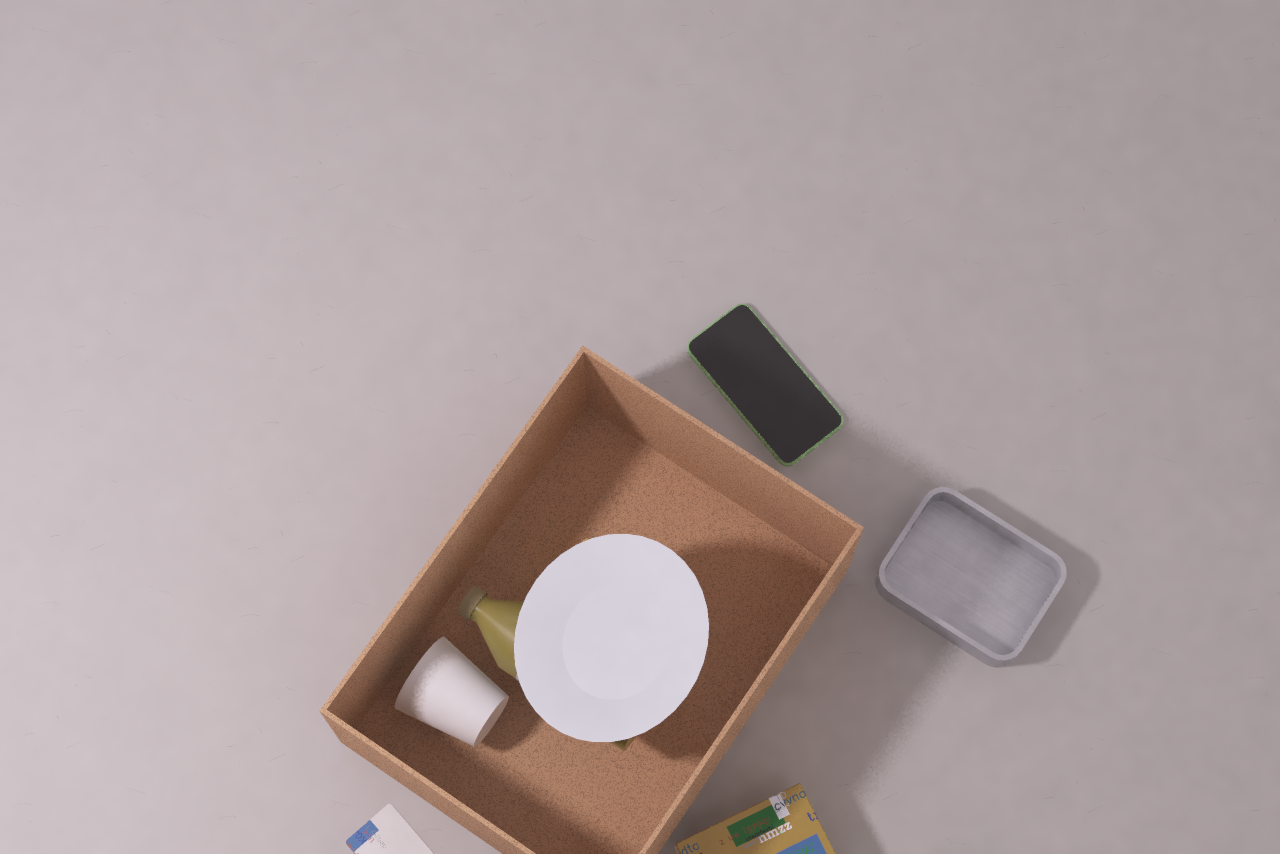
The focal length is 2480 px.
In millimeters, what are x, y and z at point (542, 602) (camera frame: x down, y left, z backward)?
(157, 87, -2218)

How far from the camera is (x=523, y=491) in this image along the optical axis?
92.49 inches

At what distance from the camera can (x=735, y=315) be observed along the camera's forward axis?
2.404m

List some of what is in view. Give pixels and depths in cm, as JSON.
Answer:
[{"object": "cup", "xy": [452, 694], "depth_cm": 223.0}, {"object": "tray", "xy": [970, 577], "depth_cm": 233.7}]

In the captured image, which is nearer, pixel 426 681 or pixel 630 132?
pixel 426 681

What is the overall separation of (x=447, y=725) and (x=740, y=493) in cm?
34.8

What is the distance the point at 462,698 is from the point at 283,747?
7.41 inches

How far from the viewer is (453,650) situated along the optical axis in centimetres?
225.5

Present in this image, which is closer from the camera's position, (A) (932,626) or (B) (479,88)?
(A) (932,626)

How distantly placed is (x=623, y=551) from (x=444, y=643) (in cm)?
19.2

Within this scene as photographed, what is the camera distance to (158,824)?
7.450 feet

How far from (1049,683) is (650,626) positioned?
0.400 meters

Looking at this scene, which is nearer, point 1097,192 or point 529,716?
point 529,716

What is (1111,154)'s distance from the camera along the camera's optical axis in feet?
8.079

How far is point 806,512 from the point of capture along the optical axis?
2233mm

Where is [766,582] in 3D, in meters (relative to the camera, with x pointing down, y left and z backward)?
(0.147, -0.119, -2.335)

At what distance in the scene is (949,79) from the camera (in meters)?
2.485

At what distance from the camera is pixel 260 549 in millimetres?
2344
